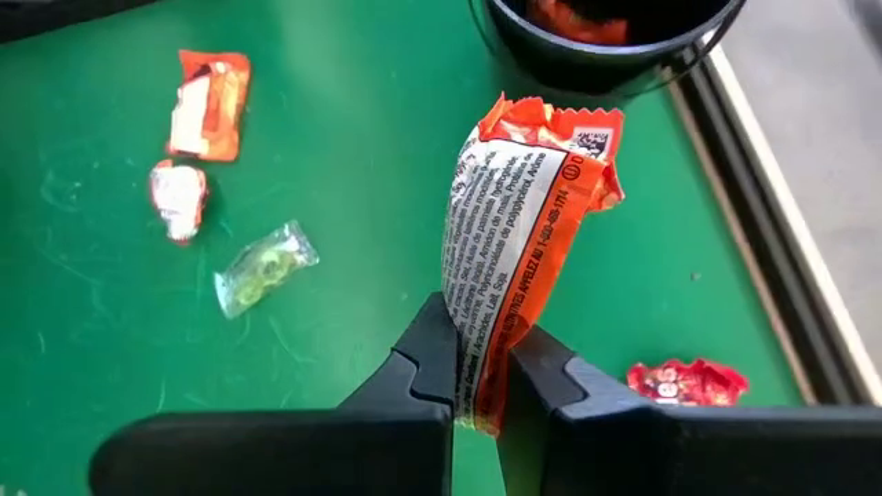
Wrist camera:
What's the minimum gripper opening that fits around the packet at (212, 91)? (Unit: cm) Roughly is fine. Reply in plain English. I'd say 5 centimeters.
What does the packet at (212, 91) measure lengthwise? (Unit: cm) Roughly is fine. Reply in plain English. Roughly 8 centimeters at its longest.
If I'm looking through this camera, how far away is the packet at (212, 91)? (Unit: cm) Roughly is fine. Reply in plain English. Depth: 34 centimeters.
